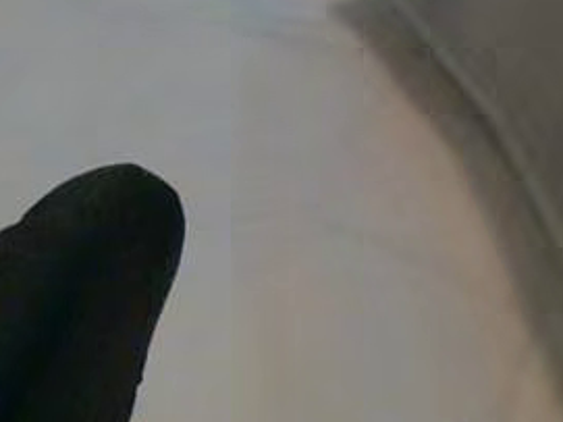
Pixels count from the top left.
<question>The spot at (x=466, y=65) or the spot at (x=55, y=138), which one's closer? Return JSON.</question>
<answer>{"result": "spot at (x=466, y=65)"}</answer>
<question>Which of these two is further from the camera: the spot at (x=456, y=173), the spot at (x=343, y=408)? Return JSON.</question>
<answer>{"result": "spot at (x=456, y=173)"}</answer>
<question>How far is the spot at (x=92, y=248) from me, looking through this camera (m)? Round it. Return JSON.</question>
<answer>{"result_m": 0.08}</answer>
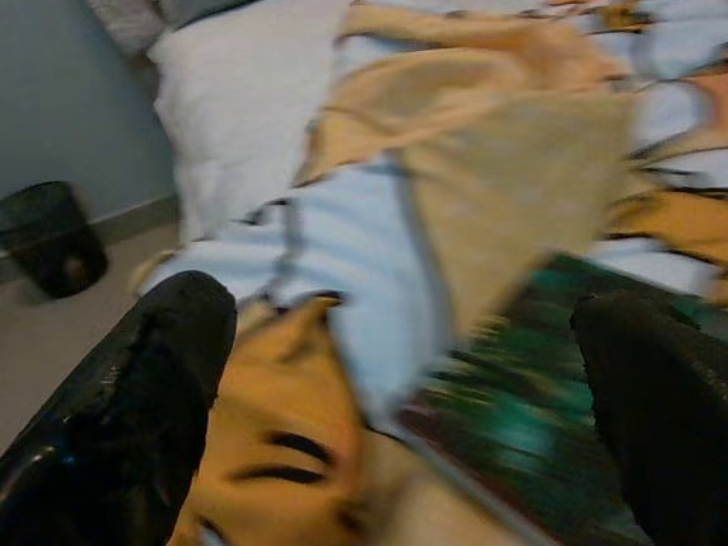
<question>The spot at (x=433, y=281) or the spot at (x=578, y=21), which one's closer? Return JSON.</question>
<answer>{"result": "spot at (x=433, y=281)"}</answer>
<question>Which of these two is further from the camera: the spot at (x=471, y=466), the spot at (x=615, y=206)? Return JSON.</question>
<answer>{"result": "spot at (x=615, y=206)"}</answer>
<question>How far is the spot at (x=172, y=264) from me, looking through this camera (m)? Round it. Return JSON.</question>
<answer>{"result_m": 0.32}</answer>
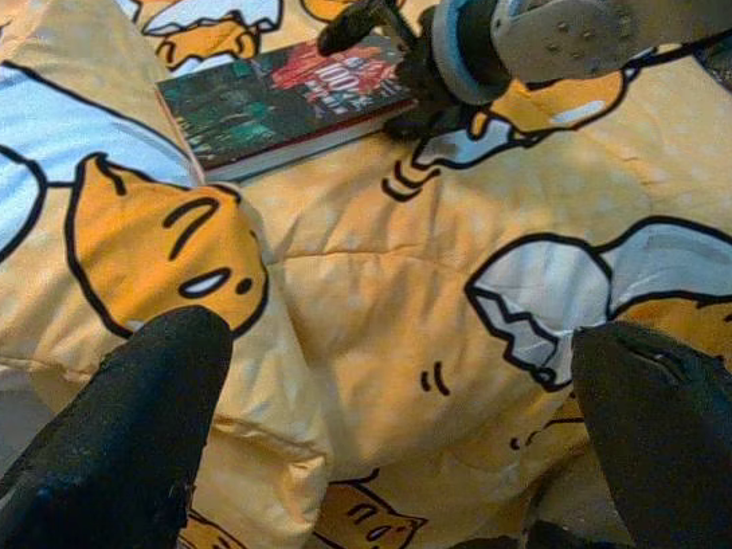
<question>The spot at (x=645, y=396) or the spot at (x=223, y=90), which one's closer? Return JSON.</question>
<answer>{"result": "spot at (x=645, y=396)"}</answer>
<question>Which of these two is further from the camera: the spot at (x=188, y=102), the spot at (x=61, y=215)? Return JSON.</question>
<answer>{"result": "spot at (x=188, y=102)"}</answer>
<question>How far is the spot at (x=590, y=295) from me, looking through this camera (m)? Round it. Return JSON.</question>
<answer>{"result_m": 0.38}</answer>
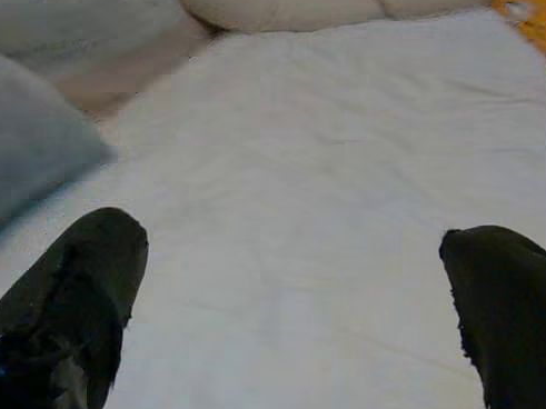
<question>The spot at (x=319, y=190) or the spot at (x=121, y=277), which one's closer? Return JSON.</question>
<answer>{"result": "spot at (x=121, y=277)"}</answer>
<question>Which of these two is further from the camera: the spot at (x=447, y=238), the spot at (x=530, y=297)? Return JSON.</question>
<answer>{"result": "spot at (x=447, y=238)"}</answer>
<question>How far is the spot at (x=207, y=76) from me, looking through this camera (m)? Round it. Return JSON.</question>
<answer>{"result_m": 0.88}</answer>
